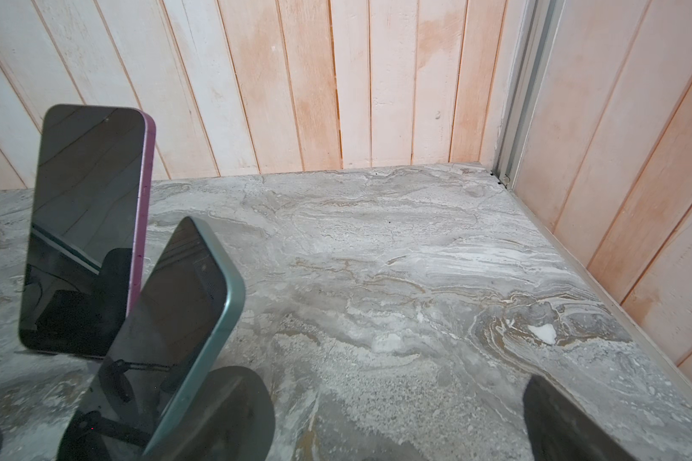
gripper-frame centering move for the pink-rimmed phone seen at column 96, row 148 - left 17.8 cm / up 5.0 cm
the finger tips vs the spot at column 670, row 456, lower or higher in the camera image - higher
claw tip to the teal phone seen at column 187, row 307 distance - 9.0 cm
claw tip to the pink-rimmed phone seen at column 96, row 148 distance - 22.2 cm
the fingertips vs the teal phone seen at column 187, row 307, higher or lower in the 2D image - lower
